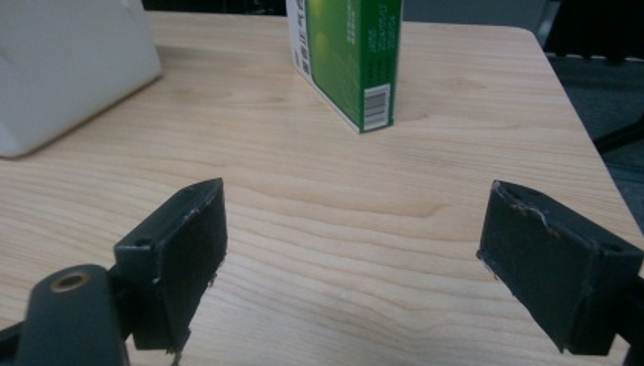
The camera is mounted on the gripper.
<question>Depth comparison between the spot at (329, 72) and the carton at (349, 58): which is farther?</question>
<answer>The spot at (329, 72) is further away.</answer>
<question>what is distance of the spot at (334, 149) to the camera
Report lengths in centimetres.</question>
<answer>I'd say 22.6 cm.</answer>
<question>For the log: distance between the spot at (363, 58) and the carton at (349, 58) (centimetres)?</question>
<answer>About 1.5 cm, straight-line.</answer>
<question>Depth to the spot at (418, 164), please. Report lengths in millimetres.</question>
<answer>Around 211 mm.</answer>
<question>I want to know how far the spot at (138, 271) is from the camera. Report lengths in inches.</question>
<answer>Maybe 2.4 in.</answer>
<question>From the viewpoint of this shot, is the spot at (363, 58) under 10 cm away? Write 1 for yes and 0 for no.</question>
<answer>0</answer>
